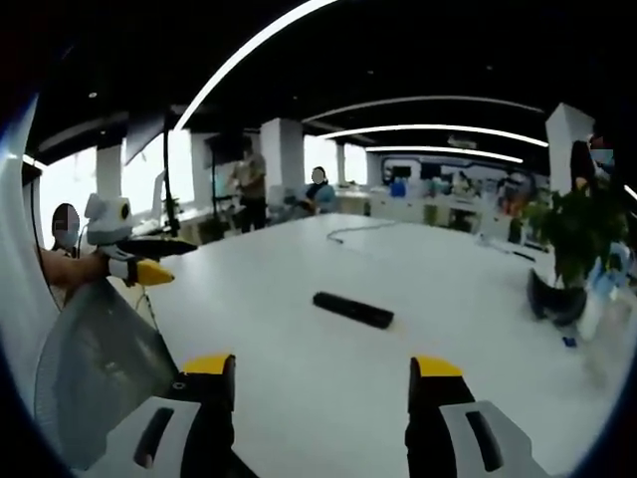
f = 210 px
the bench located at <468, 329> depth (centimeters) = 27.3
range the bench located at <468, 329> to the remote located at <352, 310> (centimeters) = 20.9
depth at the remote located at <352, 310> (centimeters) = 34.4
